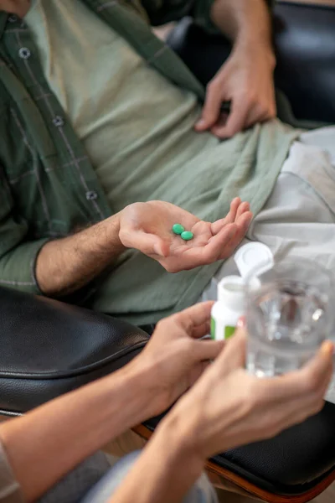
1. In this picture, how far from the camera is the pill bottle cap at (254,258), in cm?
roughly 94.7 cm
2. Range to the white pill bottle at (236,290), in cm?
roughly 81.3 cm
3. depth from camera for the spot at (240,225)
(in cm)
roughly 97.7 cm
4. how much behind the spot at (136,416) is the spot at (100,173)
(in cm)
roughly 34.6 cm
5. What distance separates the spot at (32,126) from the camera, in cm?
roughly 112.2 cm
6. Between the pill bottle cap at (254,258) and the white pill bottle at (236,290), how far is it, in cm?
roughly 14.1 cm
